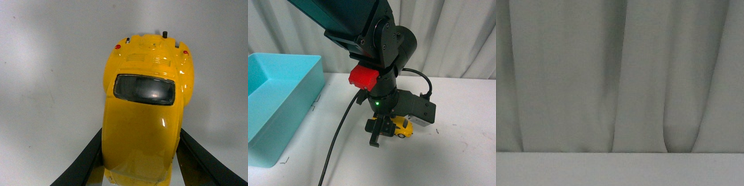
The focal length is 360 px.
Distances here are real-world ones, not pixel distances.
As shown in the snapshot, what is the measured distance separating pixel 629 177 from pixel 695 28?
23.3cm

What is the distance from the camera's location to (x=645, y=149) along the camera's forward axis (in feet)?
1.912

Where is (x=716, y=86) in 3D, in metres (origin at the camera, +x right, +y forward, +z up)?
(0.134, 0.513, 0.008)

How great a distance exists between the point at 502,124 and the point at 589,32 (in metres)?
0.210

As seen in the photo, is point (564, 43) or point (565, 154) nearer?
point (564, 43)

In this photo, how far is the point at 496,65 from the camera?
49.9 centimetres

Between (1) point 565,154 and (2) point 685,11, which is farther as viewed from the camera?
(1) point 565,154

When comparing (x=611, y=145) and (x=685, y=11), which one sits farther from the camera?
(x=611, y=145)

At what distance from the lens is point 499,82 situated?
0.513m

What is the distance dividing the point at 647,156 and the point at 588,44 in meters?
0.217

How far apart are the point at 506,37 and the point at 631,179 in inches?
10.72

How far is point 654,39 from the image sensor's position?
47.3 cm

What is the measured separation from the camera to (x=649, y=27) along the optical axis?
18.22 inches

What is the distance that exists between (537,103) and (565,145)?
9.6 centimetres

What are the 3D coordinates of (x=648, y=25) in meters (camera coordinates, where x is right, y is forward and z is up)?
(0.035, 0.462, 0.084)

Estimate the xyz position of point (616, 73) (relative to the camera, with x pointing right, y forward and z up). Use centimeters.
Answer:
(-0.6, 51.2, 2.7)

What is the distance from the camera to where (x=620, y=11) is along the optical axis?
471 mm

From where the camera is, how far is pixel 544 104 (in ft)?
1.706

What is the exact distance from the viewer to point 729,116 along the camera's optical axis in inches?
21.40

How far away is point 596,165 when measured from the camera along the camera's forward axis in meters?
0.554

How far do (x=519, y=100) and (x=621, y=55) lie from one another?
16.2 centimetres
